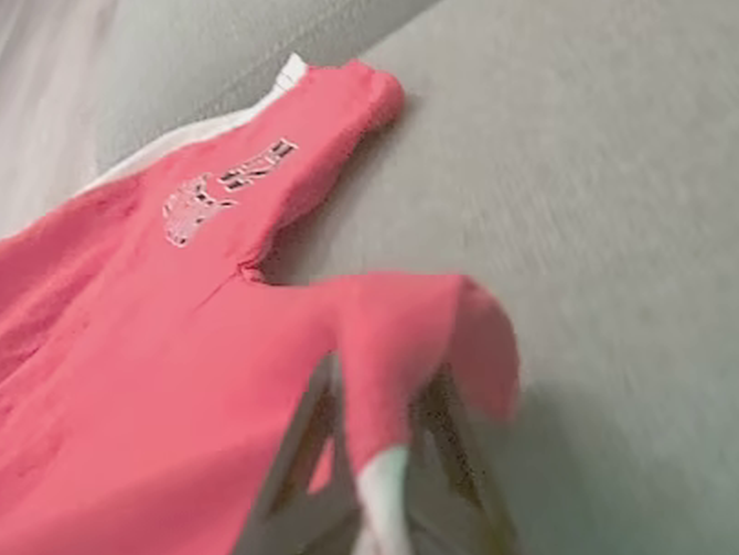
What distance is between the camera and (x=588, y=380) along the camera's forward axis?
0.202 metres

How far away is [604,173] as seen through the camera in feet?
0.780

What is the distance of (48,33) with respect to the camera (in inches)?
86.78

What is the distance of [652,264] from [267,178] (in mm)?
146

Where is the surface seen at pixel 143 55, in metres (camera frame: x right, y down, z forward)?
(-0.151, -0.148, 0.607)

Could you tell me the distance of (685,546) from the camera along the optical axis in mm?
168

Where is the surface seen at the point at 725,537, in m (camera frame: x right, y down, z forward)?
(0.066, 0.048, 0.165)

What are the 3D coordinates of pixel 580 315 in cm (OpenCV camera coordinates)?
(5.0, 0.9, 21.2)

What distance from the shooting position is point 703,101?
0.764 feet

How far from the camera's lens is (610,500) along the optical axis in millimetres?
182

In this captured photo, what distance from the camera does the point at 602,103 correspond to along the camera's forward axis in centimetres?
25.6

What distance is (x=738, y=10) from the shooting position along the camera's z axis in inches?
9.75

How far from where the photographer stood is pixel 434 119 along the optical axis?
302 mm
